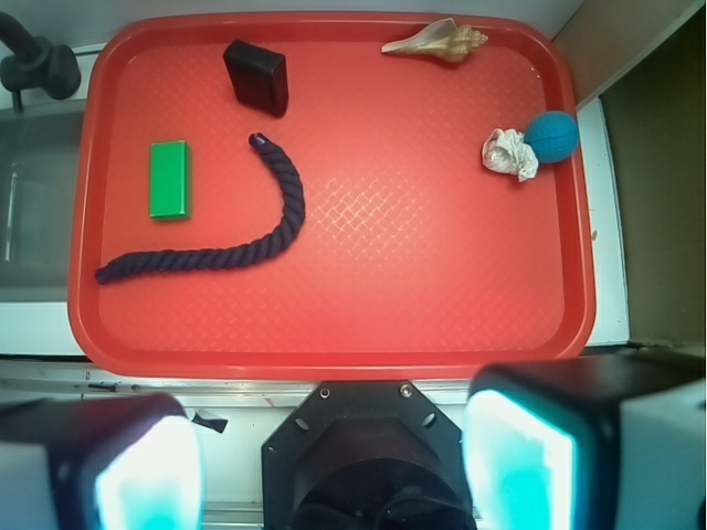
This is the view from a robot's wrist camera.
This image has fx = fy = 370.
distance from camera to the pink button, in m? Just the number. No pink button visible
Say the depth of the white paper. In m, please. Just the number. 0.282
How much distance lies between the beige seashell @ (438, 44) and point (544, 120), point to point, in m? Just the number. 0.109
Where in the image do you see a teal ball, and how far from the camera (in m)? (552, 137), 0.273m
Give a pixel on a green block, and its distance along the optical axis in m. (169, 179), 0.282m
